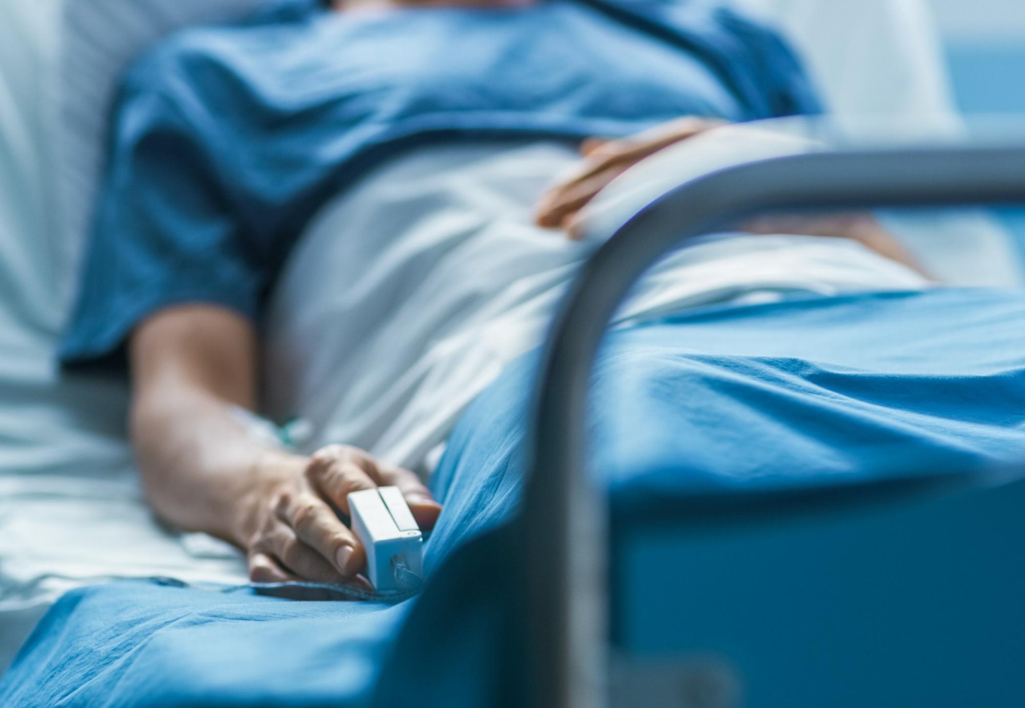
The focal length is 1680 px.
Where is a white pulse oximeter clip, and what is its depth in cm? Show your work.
Pixel: (387, 537)
Edges: (371, 489), (406, 590)
Span in pixels = √((406 - 371)² + (590 - 489)²) = 107 px
True span ≈ 5.0 cm
Depth = focal length · true span / span in pixels = 1680 · 5.0 / 107 = 78.5 cm
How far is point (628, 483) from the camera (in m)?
0.660
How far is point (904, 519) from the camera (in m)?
0.664
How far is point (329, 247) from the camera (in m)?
1.175
